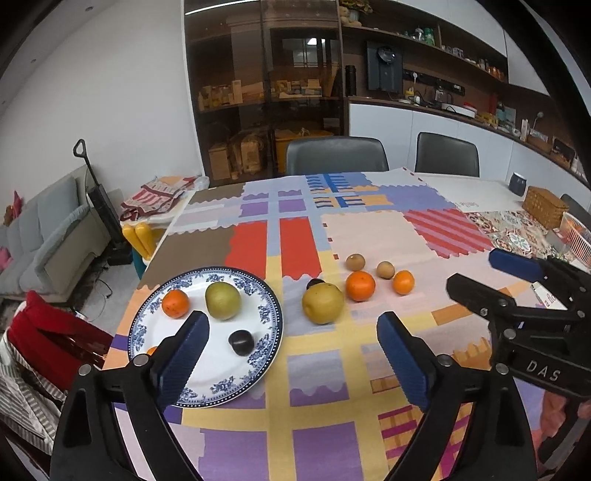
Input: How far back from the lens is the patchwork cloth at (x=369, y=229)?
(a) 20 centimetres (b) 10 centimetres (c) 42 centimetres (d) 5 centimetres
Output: (c)
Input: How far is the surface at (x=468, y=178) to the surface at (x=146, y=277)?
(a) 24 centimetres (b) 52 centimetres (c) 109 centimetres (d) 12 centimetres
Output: (c)
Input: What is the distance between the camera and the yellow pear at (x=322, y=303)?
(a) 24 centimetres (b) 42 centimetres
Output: (a)
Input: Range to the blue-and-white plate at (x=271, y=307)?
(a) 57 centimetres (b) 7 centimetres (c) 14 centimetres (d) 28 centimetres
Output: (d)
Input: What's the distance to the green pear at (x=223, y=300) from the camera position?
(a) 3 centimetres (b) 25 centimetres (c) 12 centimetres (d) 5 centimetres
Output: (b)
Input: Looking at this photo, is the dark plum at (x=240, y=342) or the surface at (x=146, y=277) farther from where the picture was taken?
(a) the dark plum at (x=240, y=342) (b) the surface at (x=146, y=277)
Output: (b)
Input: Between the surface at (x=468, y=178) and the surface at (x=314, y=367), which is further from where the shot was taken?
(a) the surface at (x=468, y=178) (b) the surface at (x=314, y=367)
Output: (a)
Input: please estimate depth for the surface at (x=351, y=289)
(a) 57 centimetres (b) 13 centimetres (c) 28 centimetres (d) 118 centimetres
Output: (c)
